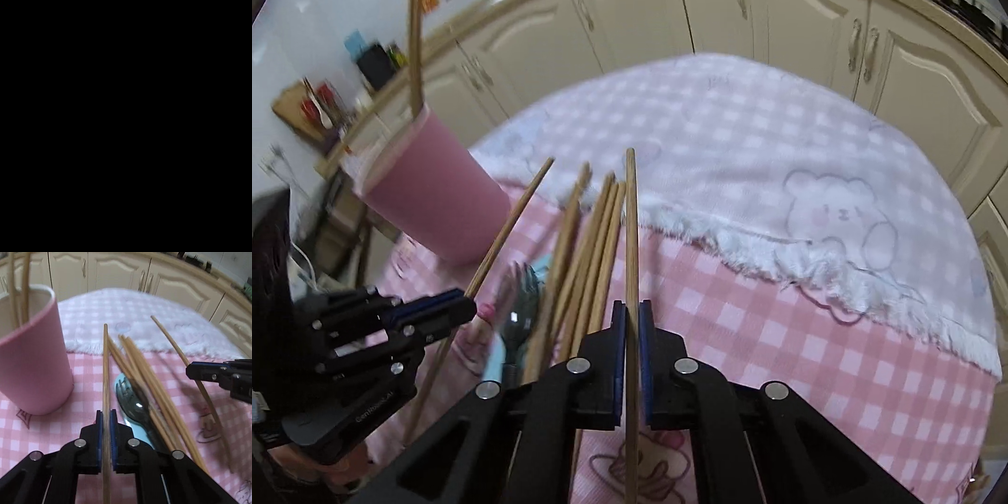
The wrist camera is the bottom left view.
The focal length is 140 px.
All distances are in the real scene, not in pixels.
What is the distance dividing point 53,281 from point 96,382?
1223 millimetres

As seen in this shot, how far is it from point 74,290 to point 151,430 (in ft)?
3.74

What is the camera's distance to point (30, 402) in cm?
10.5

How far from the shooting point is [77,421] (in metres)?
0.14

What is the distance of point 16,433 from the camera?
0.12 m

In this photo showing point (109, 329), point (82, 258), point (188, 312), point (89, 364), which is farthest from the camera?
point (82, 258)

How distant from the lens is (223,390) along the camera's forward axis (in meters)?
0.20

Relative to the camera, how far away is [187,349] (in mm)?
225

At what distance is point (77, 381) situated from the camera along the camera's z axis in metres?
0.17

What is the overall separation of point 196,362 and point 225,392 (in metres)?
0.11

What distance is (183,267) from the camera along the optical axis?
0.51 m

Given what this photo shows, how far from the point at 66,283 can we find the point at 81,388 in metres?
1.10

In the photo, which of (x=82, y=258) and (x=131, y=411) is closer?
(x=131, y=411)

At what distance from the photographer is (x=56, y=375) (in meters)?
0.11

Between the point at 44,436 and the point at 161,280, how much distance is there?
807mm

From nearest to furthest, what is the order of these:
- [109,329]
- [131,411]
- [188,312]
1. [131,411]
2. [109,329]
3. [188,312]

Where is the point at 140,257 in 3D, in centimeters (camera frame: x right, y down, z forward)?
(10.7, -62.5, 55.4)

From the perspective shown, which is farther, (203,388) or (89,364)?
(89,364)

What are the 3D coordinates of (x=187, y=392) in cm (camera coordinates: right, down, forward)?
(8.6, 2.0, 18.7)

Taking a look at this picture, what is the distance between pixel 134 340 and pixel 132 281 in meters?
0.69

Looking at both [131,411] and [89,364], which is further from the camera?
[89,364]

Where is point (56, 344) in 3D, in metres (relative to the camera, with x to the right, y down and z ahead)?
(-0.049, -0.025, 0.093)

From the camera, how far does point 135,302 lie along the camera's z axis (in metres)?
0.28
